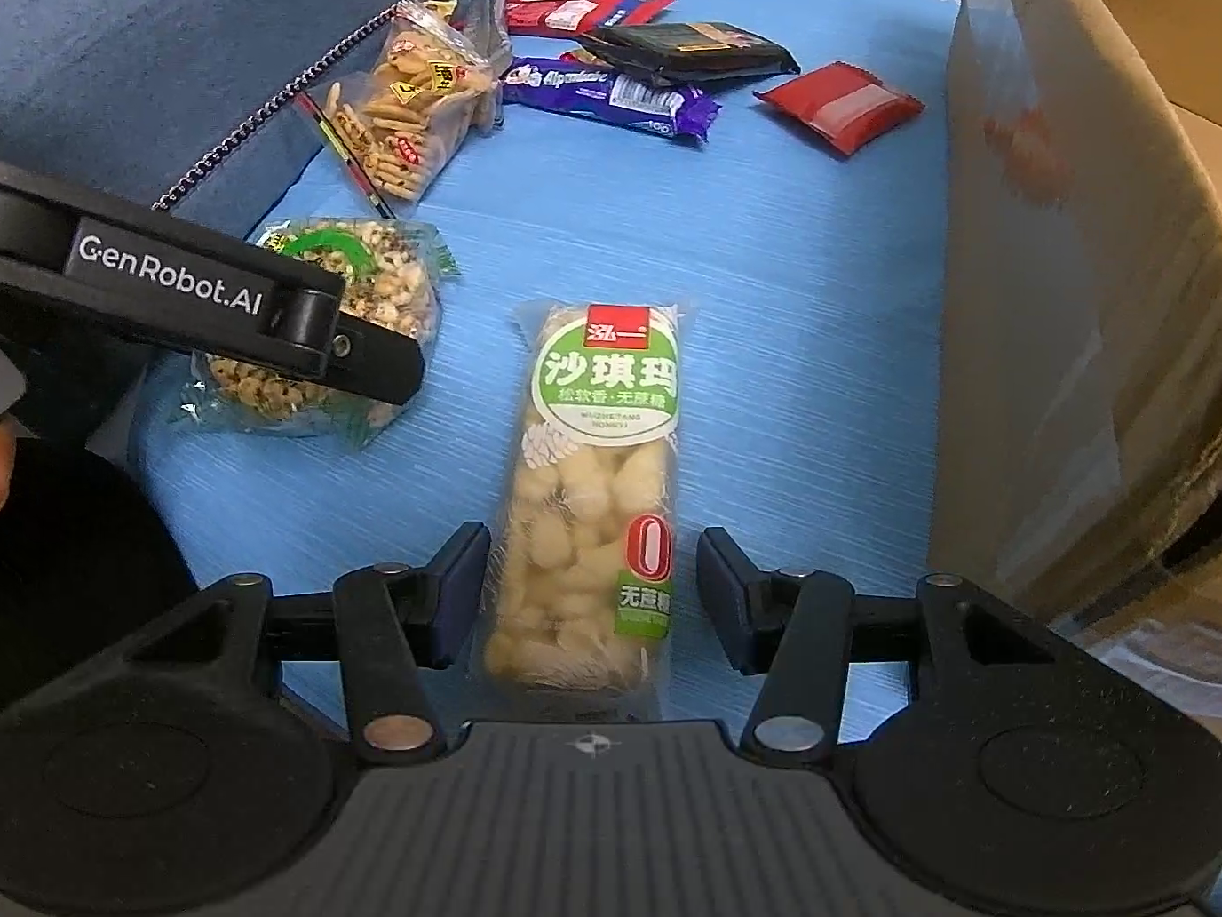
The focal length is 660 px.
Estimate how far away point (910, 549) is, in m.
0.163
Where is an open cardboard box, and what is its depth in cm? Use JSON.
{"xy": [1091, 287], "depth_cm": 8.7}
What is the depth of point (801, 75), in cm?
30.7
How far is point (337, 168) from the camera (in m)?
0.293
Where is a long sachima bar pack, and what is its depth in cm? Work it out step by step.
Position in the image: (593, 491)
Opposite edges: (507, 488), (673, 508)
Span in the image = sqrt((673 - 507)^2 + (508 - 488)^2) = 167 px
Actual span: about 3.6 cm
Depth = focal length * actual span / span in the image = 660 * 3.6 / 167 = 14.2 cm
